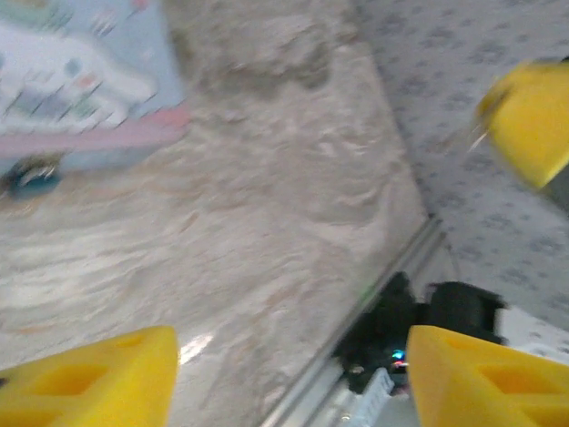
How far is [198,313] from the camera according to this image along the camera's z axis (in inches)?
12.18

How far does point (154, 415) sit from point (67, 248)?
0.208 metres

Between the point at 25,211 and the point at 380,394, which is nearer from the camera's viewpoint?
the point at 25,211

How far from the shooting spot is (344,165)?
508 millimetres

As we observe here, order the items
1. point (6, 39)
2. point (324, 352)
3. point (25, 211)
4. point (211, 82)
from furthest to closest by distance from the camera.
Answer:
point (324, 352) → point (211, 82) → point (25, 211) → point (6, 39)

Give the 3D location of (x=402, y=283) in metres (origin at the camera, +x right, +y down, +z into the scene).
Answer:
(0.183, 0.108, 0.549)

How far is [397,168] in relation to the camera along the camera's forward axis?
0.621m

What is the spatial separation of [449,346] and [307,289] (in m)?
0.339

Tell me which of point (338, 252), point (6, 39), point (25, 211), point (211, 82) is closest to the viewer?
point (6, 39)

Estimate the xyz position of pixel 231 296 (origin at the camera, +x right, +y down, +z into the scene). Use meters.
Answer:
(-0.050, 0.078, 0.336)

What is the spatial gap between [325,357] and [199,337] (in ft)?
0.562

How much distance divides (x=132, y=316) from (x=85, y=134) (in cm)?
14.2

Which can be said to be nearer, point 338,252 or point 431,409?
point 431,409

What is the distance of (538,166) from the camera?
144mm

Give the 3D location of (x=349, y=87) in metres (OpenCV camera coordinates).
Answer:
(0.101, -0.196, 0.554)

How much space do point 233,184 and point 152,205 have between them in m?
0.089

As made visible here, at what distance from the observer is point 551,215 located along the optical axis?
599 millimetres

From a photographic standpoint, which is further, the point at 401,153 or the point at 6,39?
the point at 401,153

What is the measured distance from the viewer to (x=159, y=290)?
11.36 inches

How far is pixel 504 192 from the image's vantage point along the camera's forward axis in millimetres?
630

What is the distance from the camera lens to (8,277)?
0.222 m

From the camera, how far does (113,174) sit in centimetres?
27.9

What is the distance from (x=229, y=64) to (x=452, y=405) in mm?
385
